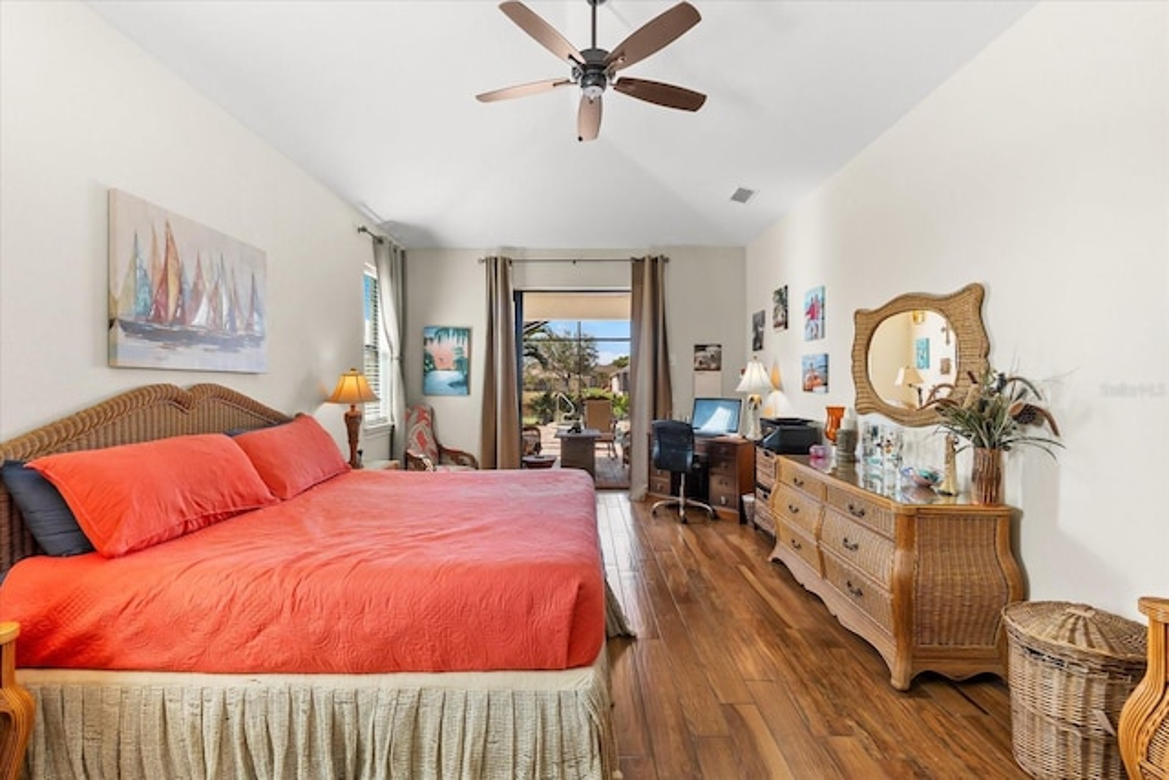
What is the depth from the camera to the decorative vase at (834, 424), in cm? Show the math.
Edge pixels: (835, 404), (833, 443)
Actual size parallel to the image plane ≈ 26.7 cm
Apparent size = √((835 − 833)² + (443 − 404)²) = 39 px
Focal length ≈ 560 px
Distance from the camera = focal length × actual size / apparent size = 560 × 26.7 / 39 = 383.4 cm
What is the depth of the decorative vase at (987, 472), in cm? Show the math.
Edge pixels: (987, 447), (987, 505)
Actual size parallel to the image plane ≈ 24.4 cm
Apparent size = 505 − 447 = 58 px
Distance from the camera = focal length × actual size / apparent size = 560 × 24.4 / 58 = 235.6 cm
